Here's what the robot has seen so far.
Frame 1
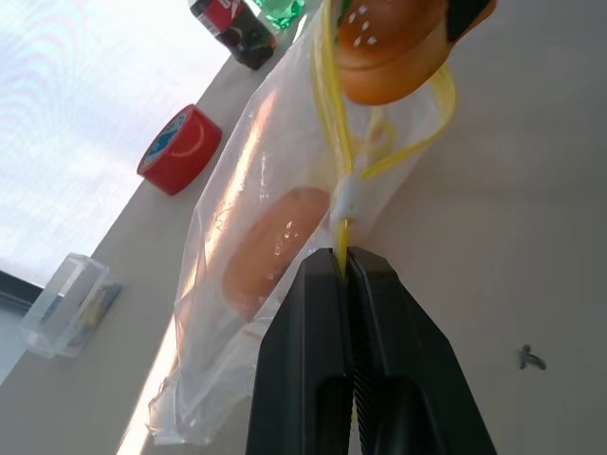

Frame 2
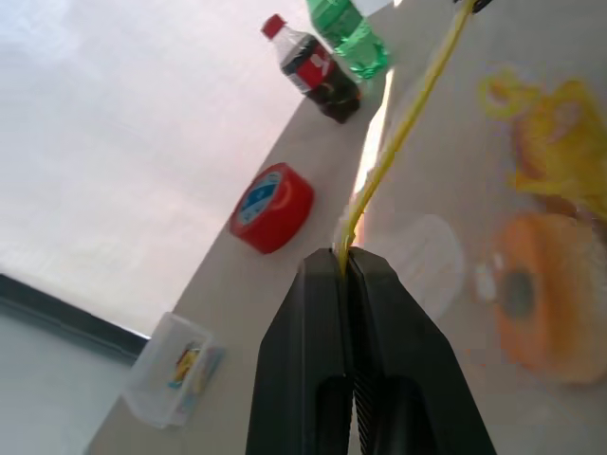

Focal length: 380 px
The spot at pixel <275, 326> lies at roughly seven centimetres from the camera.
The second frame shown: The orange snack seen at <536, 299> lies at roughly twenty centimetres from the camera.
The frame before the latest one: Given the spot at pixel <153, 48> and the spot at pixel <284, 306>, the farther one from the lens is the spot at pixel <153, 48>.
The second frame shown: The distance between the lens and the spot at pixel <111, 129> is seventy-three centimetres.
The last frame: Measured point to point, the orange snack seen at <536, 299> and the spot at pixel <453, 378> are seventeen centimetres apart.
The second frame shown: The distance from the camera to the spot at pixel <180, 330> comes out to forty-eight centimetres.
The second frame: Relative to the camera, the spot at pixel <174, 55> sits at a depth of seventy-six centimetres.
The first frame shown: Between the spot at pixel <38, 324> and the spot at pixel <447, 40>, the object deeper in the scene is the spot at pixel <38, 324>.
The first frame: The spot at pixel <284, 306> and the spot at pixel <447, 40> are ten centimetres apart.
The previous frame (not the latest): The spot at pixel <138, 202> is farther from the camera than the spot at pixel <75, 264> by eleven centimetres.
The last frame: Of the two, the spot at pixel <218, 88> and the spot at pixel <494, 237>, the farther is the spot at pixel <218, 88>.
